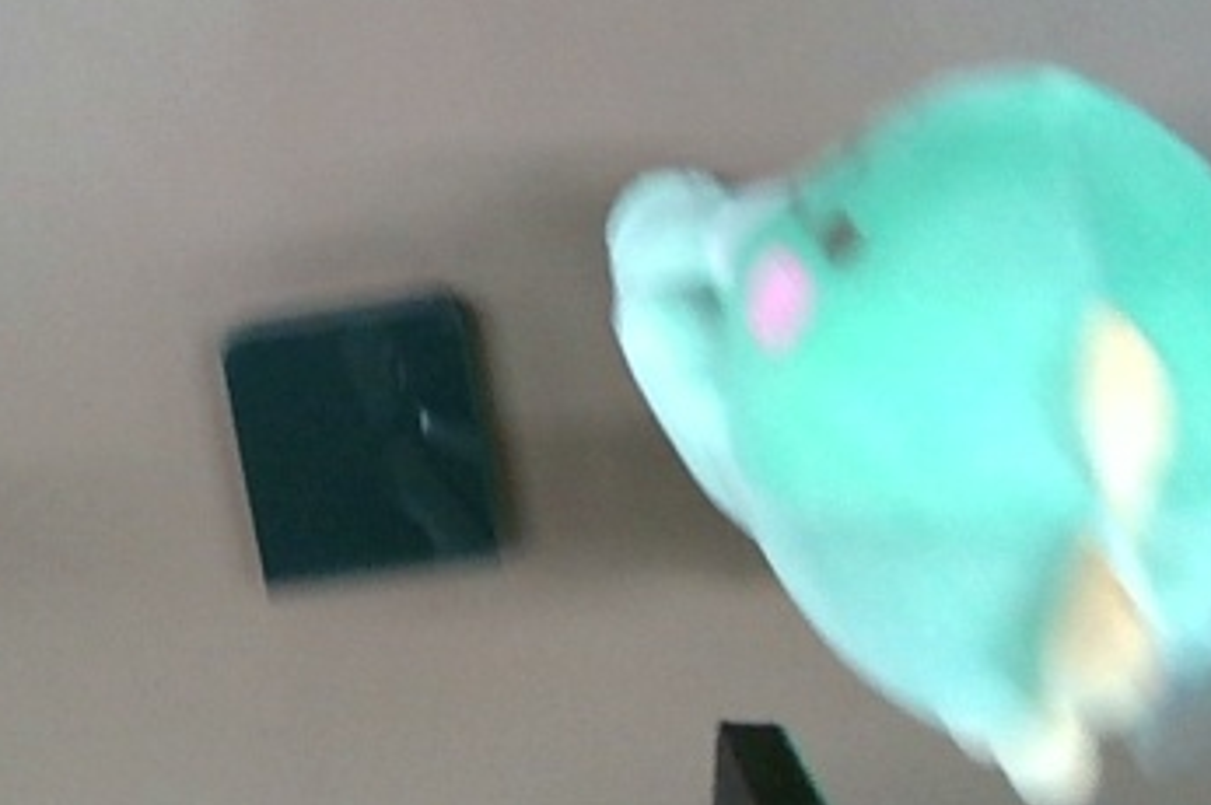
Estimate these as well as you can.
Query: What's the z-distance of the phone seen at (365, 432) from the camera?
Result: 39.9 centimetres
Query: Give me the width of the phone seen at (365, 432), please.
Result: 7.6 centimetres
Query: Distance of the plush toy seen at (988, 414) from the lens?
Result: 22.4 centimetres
